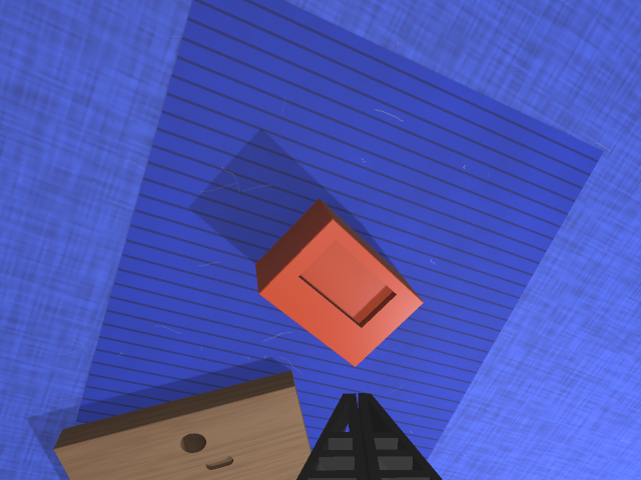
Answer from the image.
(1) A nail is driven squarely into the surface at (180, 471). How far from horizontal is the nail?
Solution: 90°
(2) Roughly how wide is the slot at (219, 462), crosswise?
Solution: 1.0 cm
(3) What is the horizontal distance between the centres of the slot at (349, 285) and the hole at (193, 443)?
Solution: 17.7 cm
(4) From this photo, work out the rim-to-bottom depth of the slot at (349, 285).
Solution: 0.6 cm
